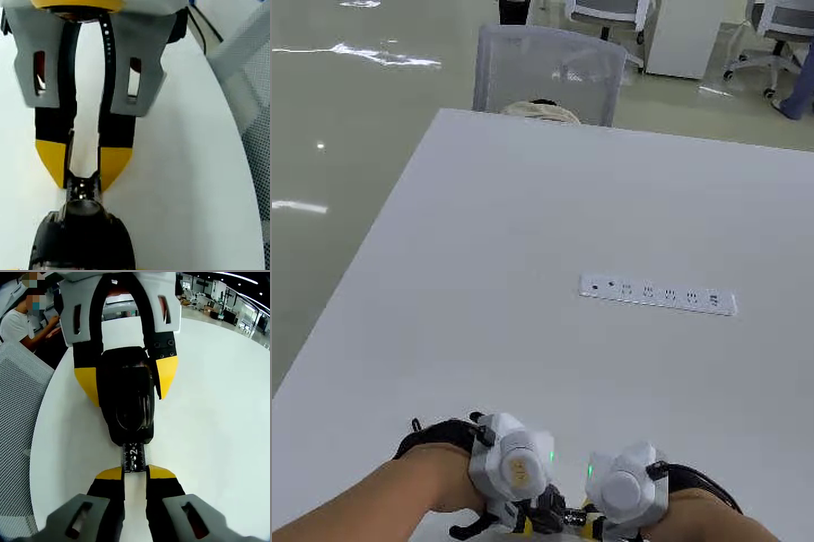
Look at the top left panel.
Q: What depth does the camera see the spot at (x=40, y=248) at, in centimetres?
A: 7.5 cm
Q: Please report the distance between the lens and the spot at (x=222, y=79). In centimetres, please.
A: 34.3 cm
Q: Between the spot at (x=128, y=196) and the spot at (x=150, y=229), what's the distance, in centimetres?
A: 3.2 cm
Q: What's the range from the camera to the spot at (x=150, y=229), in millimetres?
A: 168 mm
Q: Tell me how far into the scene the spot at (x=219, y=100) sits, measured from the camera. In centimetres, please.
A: 28.5 cm
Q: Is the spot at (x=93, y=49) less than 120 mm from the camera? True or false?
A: False
